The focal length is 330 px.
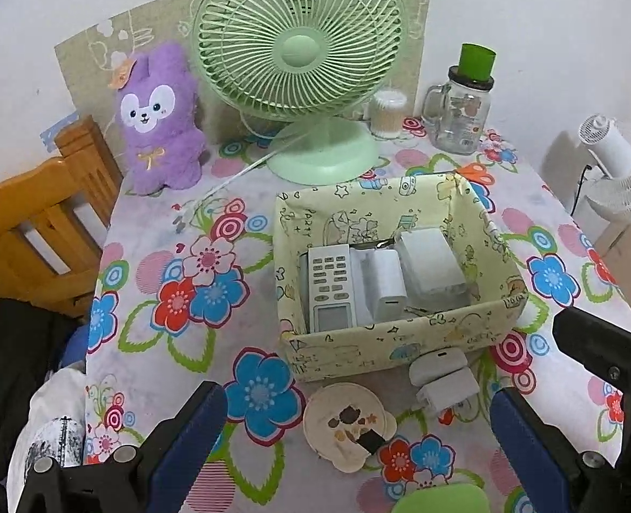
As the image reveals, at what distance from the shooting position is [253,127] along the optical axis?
1.788ft

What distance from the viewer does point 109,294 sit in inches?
14.59

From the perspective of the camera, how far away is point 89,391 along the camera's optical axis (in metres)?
0.292

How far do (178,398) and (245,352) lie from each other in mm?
84

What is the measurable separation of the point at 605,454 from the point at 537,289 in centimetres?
21.9

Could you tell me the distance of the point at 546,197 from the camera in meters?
0.434

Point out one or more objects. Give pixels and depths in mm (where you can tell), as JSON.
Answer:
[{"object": "white block", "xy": [428, 260], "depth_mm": 321}, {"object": "pale yellow patterned box", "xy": [397, 346], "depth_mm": 240}, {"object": "white charger", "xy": [387, 285], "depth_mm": 292}, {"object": "purple plush", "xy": [158, 120], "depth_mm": 400}, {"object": "wooden chair", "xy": [12, 228]}, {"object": "green cup", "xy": [477, 62], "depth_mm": 374}]

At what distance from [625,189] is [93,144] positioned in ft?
3.505

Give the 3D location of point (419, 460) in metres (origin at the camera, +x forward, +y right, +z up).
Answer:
(0.237, 0.086, -0.176)

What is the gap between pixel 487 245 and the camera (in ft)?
0.898

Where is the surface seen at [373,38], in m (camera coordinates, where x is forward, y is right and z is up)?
(0.265, 0.047, 0.212)

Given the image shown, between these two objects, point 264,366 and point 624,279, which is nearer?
point 264,366

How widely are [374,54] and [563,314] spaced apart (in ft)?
0.948

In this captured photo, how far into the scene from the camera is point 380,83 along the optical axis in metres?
0.333

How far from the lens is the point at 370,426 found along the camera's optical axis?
255 millimetres

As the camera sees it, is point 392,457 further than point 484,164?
No

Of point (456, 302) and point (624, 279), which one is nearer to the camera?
point (456, 302)

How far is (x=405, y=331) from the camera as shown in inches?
8.62
